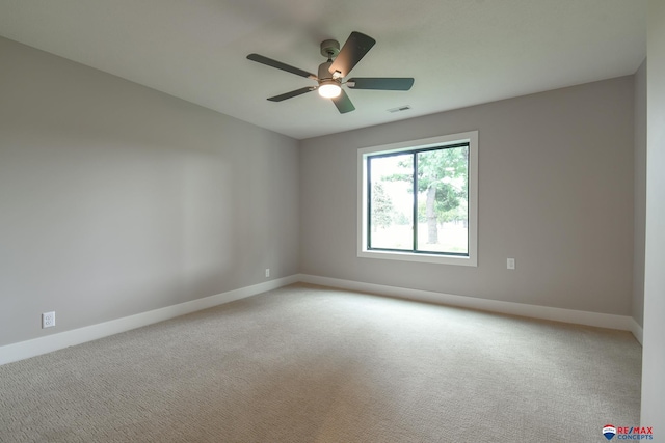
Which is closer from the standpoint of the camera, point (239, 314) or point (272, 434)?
point (272, 434)

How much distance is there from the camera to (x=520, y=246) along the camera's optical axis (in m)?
3.41

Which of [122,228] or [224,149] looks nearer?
[122,228]

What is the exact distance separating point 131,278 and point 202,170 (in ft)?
5.05

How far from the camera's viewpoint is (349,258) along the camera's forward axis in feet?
15.5

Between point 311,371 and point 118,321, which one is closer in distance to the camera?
point 311,371

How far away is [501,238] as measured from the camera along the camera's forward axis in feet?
11.6

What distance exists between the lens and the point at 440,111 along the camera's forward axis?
3.88m

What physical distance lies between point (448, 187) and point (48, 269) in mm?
4589

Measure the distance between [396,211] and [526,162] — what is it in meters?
1.83

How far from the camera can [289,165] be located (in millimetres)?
5098

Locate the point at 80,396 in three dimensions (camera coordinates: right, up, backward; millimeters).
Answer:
(-1684, -1174, -1859)

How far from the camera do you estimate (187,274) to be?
11.6ft

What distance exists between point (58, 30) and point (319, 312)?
3.59m

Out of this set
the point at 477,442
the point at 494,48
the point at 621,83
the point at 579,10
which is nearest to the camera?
the point at 477,442

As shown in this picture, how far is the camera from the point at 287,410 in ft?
5.65

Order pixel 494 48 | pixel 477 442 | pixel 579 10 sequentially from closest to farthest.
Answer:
pixel 477 442 < pixel 579 10 < pixel 494 48

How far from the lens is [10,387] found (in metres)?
1.95

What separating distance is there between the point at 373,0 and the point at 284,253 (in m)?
3.89

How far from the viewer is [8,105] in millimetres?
2305

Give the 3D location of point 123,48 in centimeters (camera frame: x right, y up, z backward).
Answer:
(-183, 151, -243)

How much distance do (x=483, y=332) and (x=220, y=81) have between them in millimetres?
3867

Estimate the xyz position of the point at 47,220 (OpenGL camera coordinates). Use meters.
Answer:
(-2.55, 0.01, -2.48)
